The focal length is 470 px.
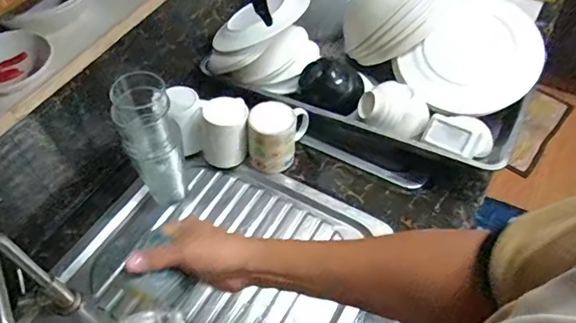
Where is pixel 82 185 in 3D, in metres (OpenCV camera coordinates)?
(-0.332, 0.038, 0.736)

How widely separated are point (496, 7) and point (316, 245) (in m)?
0.603

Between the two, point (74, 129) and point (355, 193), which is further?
point (355, 193)

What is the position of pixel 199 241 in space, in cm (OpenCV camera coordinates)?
(-9.8, 8.8, 50.7)

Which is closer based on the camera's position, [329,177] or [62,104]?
[62,104]

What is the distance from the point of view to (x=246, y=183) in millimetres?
820

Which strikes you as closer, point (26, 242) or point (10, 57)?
point (10, 57)

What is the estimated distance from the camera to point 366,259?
49.0cm

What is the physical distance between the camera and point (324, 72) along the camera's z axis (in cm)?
83.6

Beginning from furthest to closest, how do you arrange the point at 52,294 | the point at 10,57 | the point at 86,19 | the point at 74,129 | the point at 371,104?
the point at 371,104 → the point at 74,129 → the point at 52,294 → the point at 86,19 → the point at 10,57

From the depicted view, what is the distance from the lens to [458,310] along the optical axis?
462mm

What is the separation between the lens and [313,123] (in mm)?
843

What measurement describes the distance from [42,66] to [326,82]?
499mm

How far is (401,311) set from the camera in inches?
18.79

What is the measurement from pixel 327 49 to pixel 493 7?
335mm

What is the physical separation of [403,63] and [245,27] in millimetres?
299

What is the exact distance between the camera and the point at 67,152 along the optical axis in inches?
27.89

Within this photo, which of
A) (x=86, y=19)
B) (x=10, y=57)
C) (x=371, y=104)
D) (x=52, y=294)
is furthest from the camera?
(x=371, y=104)

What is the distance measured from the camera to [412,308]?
18.66 inches

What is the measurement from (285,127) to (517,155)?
4.743ft

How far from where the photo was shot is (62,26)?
46.0 cm

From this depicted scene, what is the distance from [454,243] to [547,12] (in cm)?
86.1

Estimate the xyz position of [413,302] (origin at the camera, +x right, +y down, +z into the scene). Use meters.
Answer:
(0.127, 0.143, 0.474)
